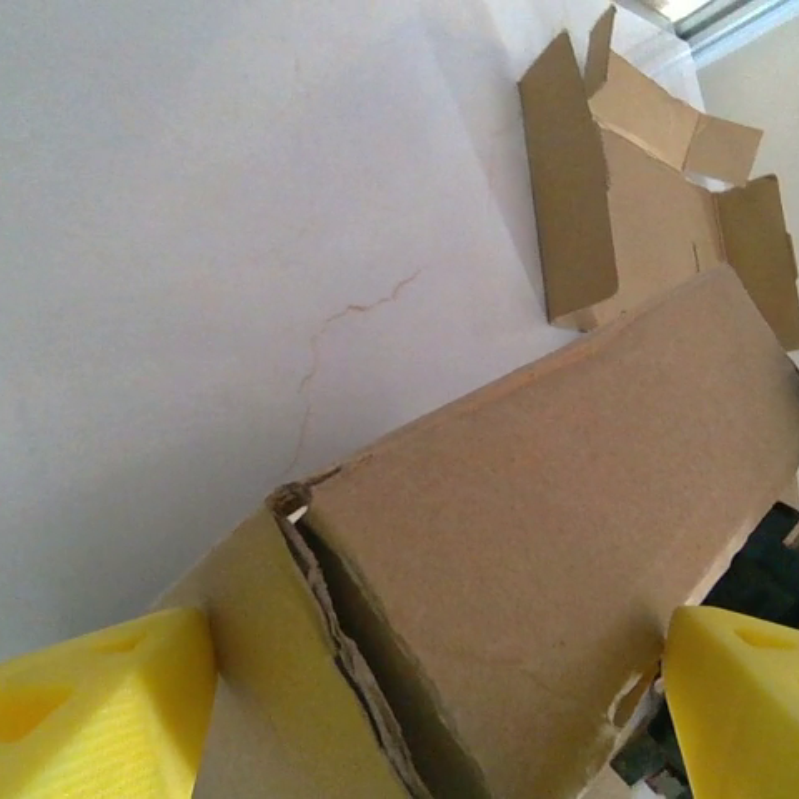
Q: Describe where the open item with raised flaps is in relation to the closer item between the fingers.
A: The open box with raised flaps is behind the closer box, next to its far end.
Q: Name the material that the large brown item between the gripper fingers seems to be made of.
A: Cardboard
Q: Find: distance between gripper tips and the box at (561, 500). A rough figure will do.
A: 3 centimetres
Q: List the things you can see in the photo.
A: Two brown boxes, a white surface with a thin crack-like line, and a pair of yellow gripper fingers are in view.
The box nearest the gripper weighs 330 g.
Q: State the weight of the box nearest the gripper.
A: The box nearest the gripper weighs 330 g.
